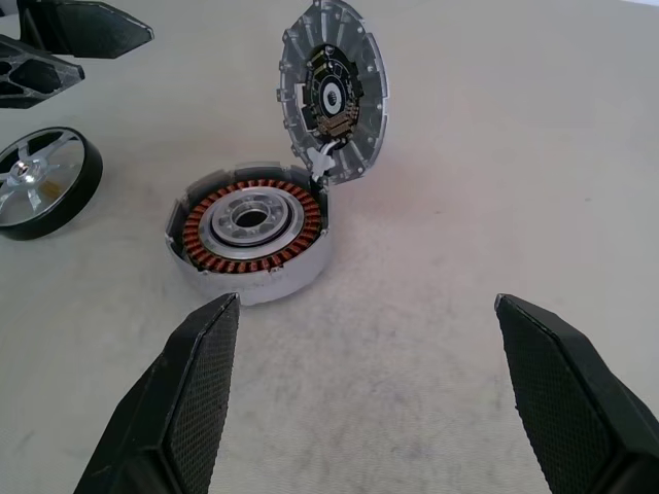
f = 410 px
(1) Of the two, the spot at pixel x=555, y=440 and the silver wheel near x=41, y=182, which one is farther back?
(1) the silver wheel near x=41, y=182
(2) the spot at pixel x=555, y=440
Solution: 1
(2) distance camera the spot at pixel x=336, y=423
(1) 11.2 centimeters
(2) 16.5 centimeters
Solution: 2
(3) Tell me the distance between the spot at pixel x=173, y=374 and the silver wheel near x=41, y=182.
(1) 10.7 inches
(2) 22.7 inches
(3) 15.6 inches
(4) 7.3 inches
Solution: 1
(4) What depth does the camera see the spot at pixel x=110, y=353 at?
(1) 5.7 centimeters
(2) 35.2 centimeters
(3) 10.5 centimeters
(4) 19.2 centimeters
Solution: 4
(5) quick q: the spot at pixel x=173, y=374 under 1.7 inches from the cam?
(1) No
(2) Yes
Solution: 1
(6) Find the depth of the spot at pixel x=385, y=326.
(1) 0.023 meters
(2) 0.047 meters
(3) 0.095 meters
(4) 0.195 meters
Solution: 4
